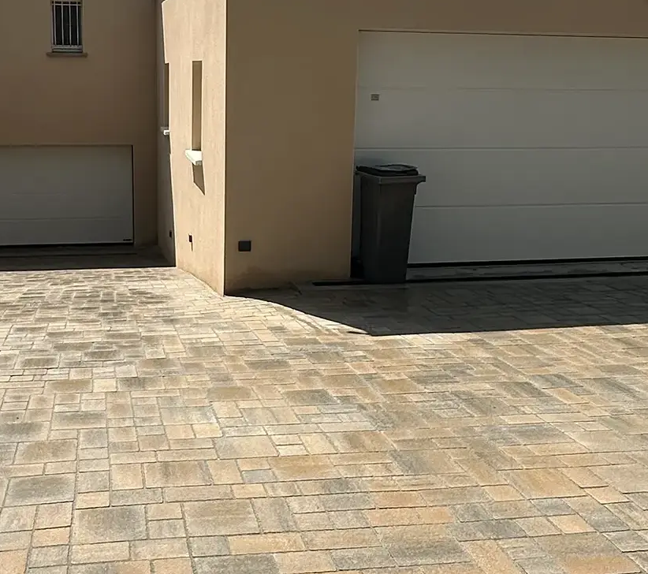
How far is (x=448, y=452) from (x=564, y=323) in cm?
303

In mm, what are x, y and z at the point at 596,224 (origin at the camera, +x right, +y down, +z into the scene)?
(3148, -763, 9234)

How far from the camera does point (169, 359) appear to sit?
568 cm

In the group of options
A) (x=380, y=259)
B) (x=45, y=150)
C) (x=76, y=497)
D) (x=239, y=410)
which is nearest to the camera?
(x=76, y=497)

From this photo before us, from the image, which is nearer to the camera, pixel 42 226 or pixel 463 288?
pixel 463 288

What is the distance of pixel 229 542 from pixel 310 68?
5315 mm

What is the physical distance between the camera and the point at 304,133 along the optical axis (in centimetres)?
766

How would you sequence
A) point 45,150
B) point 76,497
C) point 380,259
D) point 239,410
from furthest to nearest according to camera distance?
point 45,150
point 380,259
point 239,410
point 76,497

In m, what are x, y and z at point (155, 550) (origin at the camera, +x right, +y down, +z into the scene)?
(-0.71, 1.08, 3.25)

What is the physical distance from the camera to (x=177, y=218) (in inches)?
432

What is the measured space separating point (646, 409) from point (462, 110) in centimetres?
432

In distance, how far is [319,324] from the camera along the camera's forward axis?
672 centimetres

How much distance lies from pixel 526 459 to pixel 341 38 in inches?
189

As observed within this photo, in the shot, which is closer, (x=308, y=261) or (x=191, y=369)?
(x=191, y=369)

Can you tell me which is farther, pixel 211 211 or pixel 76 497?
pixel 211 211

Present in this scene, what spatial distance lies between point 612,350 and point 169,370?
3.40 metres

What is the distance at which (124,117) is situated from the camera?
1339cm

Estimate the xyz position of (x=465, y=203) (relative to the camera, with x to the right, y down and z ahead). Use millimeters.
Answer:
(1567, -964, 8711)

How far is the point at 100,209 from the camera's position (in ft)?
45.6

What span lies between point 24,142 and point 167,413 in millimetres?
10085

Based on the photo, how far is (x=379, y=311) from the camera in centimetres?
716

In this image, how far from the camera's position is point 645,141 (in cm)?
912

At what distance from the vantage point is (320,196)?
790cm
